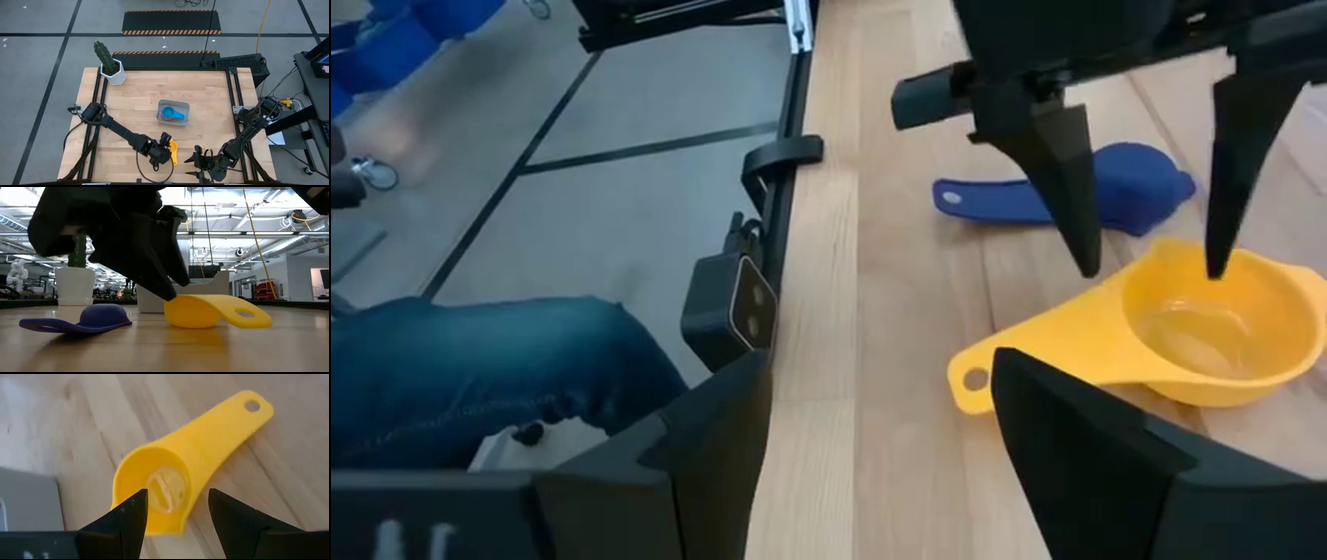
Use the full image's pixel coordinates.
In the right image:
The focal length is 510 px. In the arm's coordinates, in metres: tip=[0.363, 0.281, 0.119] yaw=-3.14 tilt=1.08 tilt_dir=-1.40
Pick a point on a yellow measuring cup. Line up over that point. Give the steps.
Yellow measuring cup: pixel (1203, 337)
Where the gripper would land: (947, 513)
Offset right in the picture ≈ 0.115 m
Offset up in the picture ≈ 0.062 m
Picture right, in the arm's axes = (cos(yaw), sin(yaw)) = (cos(-3.14), sin(-3.14)) = (-1.000, -0.002)
Picture up, in the arm's axes = (-sin(yaw), cos(yaw)) = (0.002, -1.000)
Move = offset right × picture right + offset up × picture up = 0.115 × (-1.000, -0.002) + 0.062 × (0.002, -1.000) = (-0.115, -0.062) m
Goal = tip + move = (0.363, 0.281) + (-0.115, -0.062) = (0.248, 0.219) m
Length of the move = √((-0.115)² + (-0.062)²) = 0.131 m
Lined up already (within 0.02 m)? 0.131 ≥ 0.02, so no
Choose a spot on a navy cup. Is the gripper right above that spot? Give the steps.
Navy cup: pixel (1109, 185)
Where the gripper would land: (947, 513)
Offset right in the picture ≈ 0.103 m
Offset up in the picture ≈ 0.146 m
Picture right, in the arm's axes = (cos(yaw), sin(yaw)) = (cos(-3.14), sin(-3.14)) = (-1.000, -0.002)
Picture up, in the arm's axes = (-sin(yaw), cos(yaw)) = (0.002, -1.000)
Move = offset right × picture right + offset up × picture up = 0.103 × (-1.000, -0.002) + 0.146 × (0.002, -1.000) = (-0.103, -0.146) m
Goal = tip + move = (0.363, 0.281) + (-0.103, -0.146) = (0.260, 0.135) m
Length of the move = √((-0.103)² + (-0.146)²) = 0.179 m
Lined up (within 0.02 m)? 0.179 ≥ 0.02, so no
